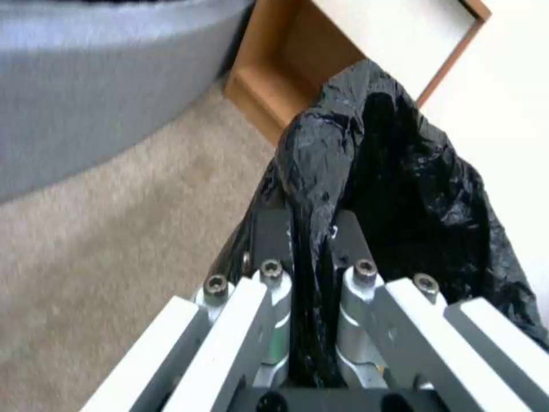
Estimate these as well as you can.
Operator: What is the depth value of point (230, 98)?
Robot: 75.5 centimetres
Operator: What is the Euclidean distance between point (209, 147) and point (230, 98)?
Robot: 18.3 centimetres
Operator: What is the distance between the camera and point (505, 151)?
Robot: 80.3 centimetres
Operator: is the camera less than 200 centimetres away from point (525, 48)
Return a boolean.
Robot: true
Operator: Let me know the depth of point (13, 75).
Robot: 26.8 centimetres
